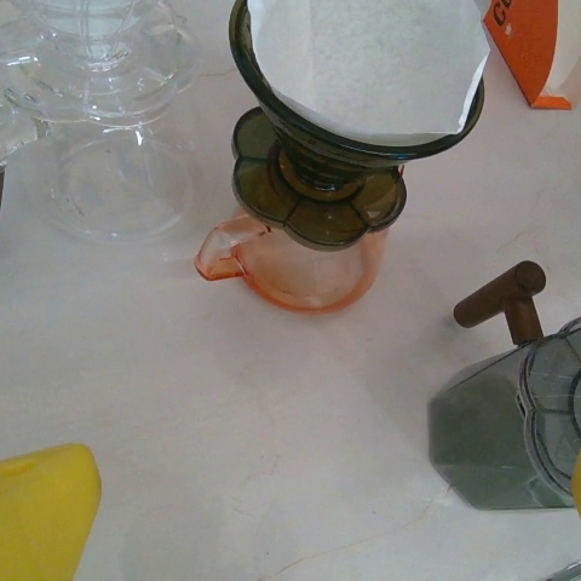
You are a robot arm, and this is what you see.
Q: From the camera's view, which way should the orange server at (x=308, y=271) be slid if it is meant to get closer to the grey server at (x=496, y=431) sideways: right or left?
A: right
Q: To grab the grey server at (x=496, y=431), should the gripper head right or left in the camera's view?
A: right
